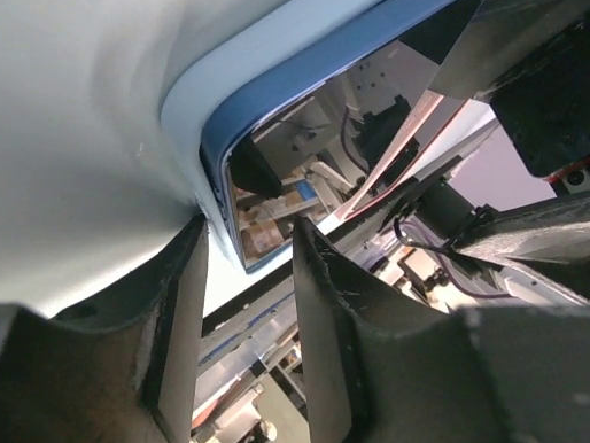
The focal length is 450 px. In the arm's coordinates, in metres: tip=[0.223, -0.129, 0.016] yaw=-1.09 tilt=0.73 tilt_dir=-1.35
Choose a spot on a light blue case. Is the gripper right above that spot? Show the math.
Light blue case: pixel (263, 44)
Where the gripper would land: (248, 226)
Offset right in the image ≈ 0.010 m
Offset up in the image ≈ 0.071 m
Image right, in the arm's axes = (cos(yaw), sin(yaw)) = (cos(-1.09), sin(-1.09)) = (0.462, -0.887)
Image up, in the arm's axes = (-sin(yaw), cos(yaw)) = (0.887, 0.462)
Move = offset right × image right + offset up × image up = 0.010 × (0.462, -0.887) + 0.071 × (0.887, 0.462) = (0.068, 0.024) m
Goal = tip + move = (0.223, -0.129) + (0.068, 0.024) = (0.291, -0.105) m
Distance to move = √(0.068² + 0.024²) = 0.072 m
Lined up (within 0.02 m)? 0.072 ≥ 0.02, so no
